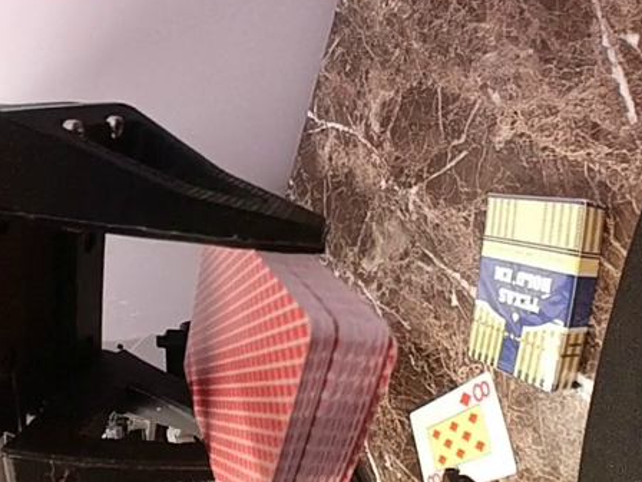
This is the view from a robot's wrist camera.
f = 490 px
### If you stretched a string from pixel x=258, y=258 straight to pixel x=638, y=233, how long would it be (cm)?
Around 18.0 centimetres.

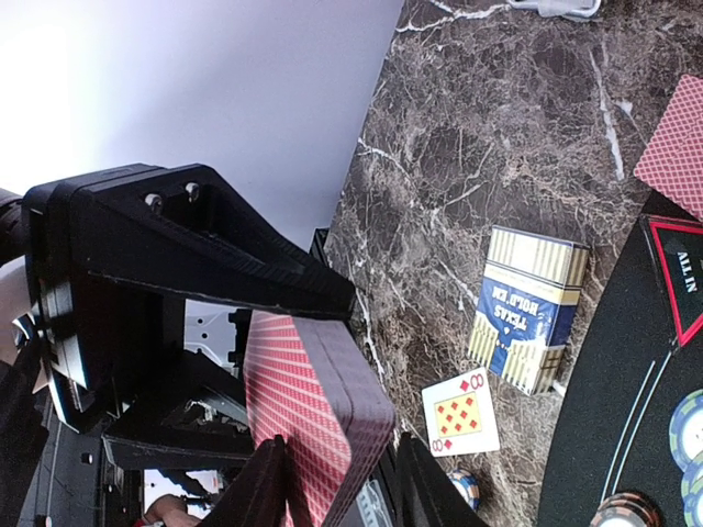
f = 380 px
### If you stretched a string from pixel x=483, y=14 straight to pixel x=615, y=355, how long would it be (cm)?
Around 28.2 centimetres.

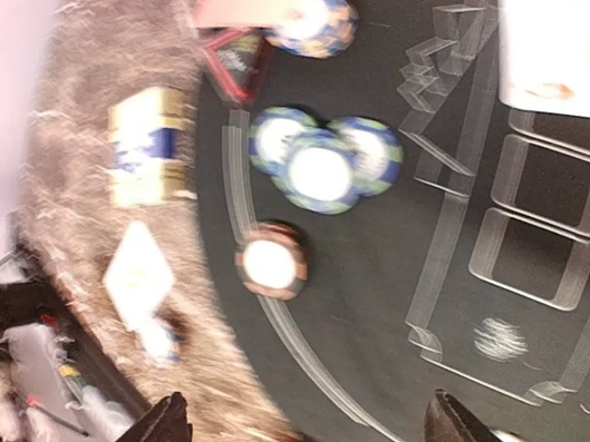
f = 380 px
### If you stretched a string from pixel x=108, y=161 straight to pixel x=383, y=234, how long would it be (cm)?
Around 27.8 centimetres.

